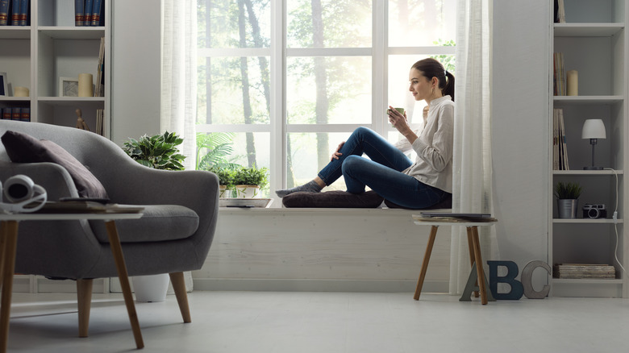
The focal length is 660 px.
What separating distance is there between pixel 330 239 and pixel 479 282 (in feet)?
2.78

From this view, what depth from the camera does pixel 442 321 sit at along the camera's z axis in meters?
2.64

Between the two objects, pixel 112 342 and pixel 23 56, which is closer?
pixel 112 342

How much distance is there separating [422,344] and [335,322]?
0.50 metres

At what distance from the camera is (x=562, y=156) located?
11.8ft

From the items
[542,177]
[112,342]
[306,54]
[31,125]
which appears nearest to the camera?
[112,342]

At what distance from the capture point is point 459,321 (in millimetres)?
2652

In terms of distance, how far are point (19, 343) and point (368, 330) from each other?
120cm

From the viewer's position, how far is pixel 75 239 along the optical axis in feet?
7.18

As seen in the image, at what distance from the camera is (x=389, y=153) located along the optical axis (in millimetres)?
3854

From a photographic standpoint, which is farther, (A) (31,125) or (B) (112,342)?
(A) (31,125)

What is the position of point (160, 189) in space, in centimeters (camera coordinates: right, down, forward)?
(-65, 6, 277)

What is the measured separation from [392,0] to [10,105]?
7.96ft

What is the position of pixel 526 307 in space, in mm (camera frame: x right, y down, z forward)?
(994, 615, 3115)

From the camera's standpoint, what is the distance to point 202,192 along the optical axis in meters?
2.68

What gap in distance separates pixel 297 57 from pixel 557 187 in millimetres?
1765

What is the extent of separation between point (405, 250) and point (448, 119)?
0.75 meters

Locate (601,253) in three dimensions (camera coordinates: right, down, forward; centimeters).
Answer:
(166, 45, 385)

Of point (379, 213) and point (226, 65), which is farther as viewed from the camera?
point (226, 65)

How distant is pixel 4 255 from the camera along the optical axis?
6.08 feet

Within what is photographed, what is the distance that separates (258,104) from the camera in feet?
14.0

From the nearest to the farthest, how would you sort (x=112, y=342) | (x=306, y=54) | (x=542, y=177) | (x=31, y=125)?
(x=112, y=342)
(x=31, y=125)
(x=542, y=177)
(x=306, y=54)

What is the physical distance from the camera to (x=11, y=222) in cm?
184
